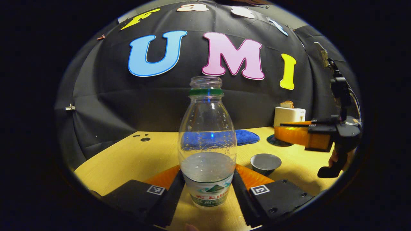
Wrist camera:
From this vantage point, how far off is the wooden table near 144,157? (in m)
0.291 m
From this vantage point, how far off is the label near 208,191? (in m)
0.089 m
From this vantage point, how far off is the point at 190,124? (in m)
0.092 m
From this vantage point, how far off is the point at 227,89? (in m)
0.501 m
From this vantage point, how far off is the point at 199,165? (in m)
0.089 m
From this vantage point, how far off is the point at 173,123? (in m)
0.531 m
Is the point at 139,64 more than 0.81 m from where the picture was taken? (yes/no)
No
